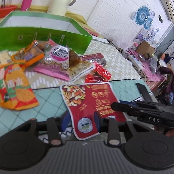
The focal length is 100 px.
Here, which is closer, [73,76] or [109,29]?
[73,76]

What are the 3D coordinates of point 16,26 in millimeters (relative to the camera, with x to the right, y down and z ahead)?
(-158, -136, 149)

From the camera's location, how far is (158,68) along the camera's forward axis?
1.324 meters

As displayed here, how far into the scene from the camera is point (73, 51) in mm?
242

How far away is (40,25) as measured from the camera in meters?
0.338

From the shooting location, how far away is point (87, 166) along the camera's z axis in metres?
0.038

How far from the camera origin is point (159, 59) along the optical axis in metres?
1.364

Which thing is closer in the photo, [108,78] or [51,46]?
[51,46]

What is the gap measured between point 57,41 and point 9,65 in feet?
0.482

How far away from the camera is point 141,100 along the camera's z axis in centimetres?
23.2

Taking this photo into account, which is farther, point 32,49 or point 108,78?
point 108,78

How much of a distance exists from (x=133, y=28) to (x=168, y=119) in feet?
4.368

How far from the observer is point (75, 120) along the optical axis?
6.35 inches

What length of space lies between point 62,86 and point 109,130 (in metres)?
0.147

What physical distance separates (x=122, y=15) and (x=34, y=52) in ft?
3.591

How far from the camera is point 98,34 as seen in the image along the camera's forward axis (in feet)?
1.968

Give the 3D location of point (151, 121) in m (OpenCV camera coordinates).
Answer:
(0.114, 0.060, 0.142)
